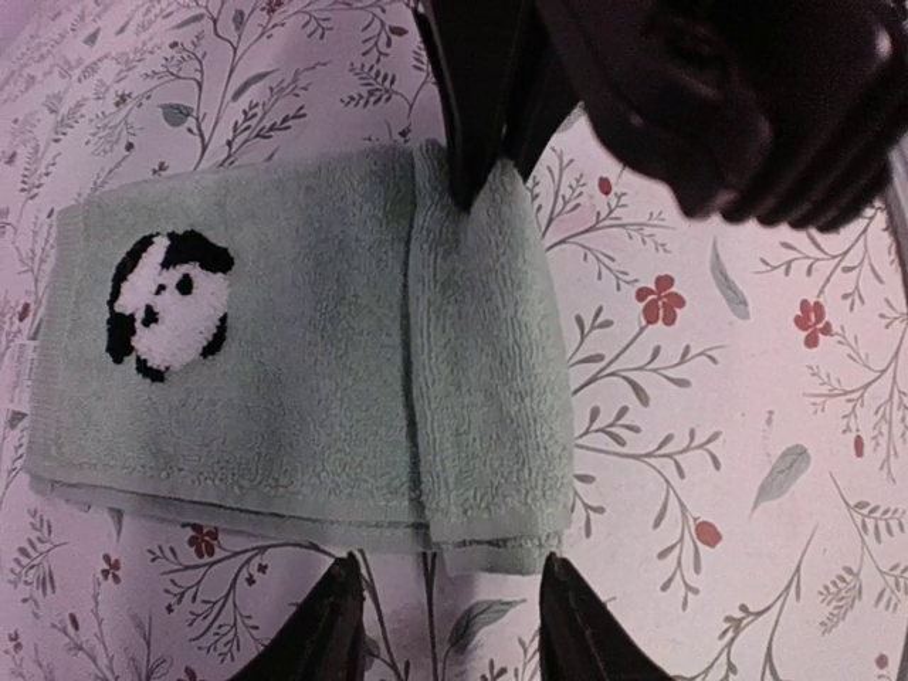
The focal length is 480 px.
Reading the camera's view from left to right, is the gripper reached before the black-and-white panda motif @ x=172, y=287?
no
Suppose a robot drags the towel @ x=307, y=351 a little to the right. Relative to the image, is that away from the centre or toward the centre?
toward the centre
